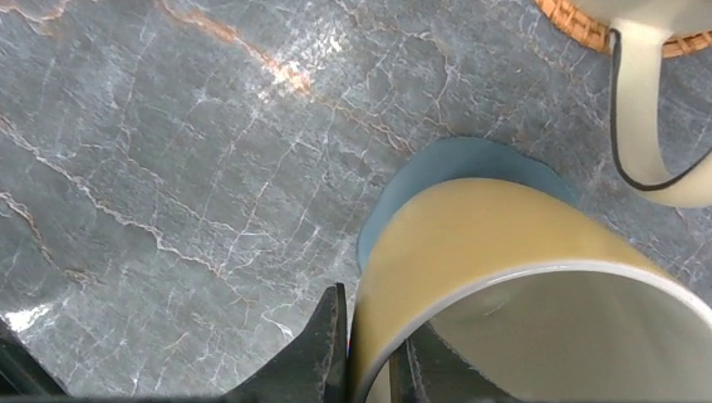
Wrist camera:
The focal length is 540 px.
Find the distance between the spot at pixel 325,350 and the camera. 10 centimetres
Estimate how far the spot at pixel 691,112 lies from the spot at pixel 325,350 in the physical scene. 18 centimetres
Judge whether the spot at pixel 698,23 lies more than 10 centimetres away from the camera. yes
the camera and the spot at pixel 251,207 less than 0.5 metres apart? yes
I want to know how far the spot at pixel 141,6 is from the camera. 21 centimetres
